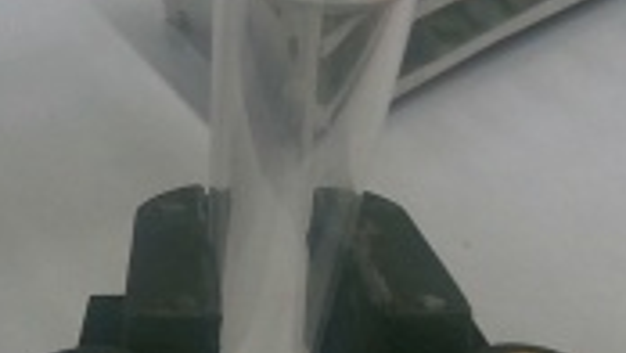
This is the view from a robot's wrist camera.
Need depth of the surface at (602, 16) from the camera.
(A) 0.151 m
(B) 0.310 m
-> (B)
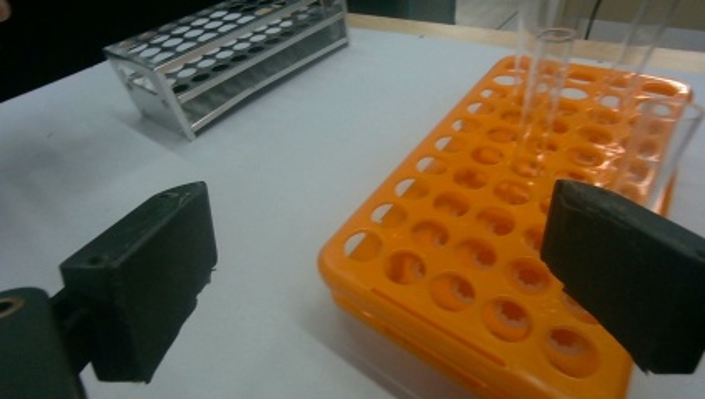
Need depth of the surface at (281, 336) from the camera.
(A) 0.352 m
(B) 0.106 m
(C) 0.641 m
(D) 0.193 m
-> (D)
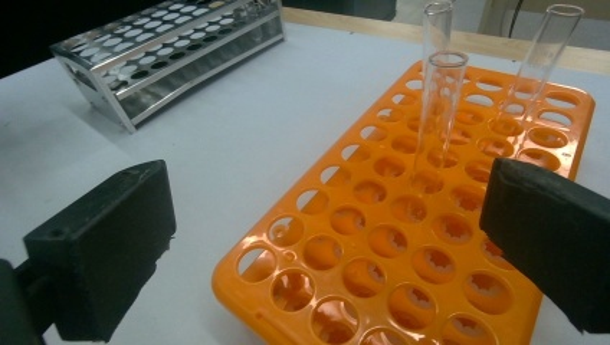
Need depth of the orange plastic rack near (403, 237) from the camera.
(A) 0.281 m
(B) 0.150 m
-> (B)
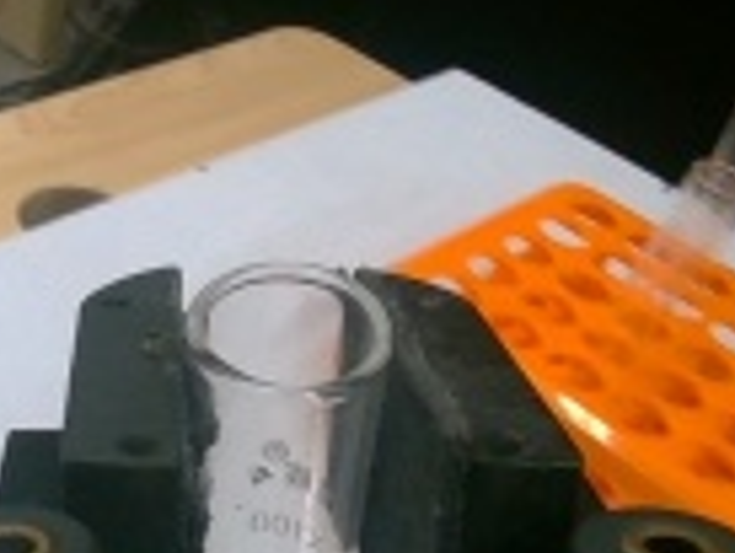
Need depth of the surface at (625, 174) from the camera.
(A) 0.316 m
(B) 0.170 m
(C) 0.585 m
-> (C)
